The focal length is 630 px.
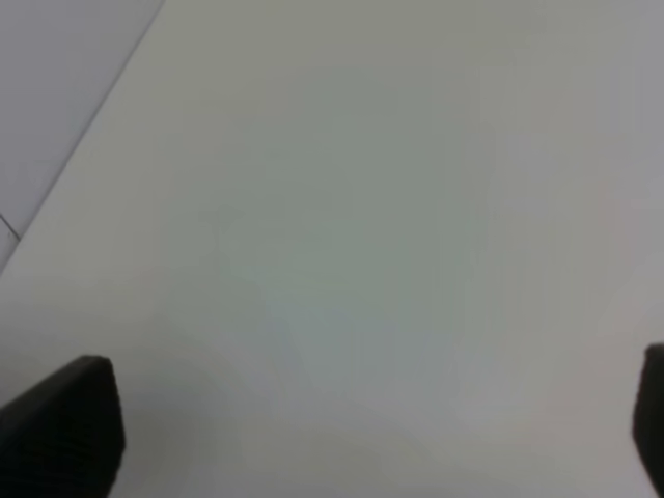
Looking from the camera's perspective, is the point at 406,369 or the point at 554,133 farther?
the point at 554,133

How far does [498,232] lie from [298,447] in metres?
0.177

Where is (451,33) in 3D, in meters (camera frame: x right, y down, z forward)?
(0.099, -0.173, 0.526)

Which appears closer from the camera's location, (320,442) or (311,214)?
(320,442)

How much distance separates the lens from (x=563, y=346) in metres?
0.332

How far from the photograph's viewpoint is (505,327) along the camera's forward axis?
0.340 m

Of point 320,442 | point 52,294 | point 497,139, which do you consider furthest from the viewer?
point 497,139

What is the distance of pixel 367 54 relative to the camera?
1.675 feet

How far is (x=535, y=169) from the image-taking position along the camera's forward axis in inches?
16.48

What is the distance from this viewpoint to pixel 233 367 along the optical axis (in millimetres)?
331

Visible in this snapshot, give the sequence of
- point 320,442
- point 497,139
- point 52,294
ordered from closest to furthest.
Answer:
point 320,442, point 52,294, point 497,139

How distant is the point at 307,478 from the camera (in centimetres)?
29.2

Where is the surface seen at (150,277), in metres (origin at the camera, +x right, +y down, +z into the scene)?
(-0.106, 0.020, 0.371)

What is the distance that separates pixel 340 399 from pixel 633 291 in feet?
0.573

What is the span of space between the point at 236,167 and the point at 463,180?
0.152 m

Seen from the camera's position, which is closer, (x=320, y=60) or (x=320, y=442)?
(x=320, y=442)

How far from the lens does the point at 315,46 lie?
520mm

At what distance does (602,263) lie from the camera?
0.367 meters

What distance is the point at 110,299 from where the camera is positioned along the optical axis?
0.363 m

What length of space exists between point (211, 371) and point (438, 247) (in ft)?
0.493

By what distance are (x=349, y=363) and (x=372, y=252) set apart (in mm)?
76

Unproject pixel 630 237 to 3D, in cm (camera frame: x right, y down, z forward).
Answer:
(17.7, -0.4, 37.8)

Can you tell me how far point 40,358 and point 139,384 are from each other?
0.058m
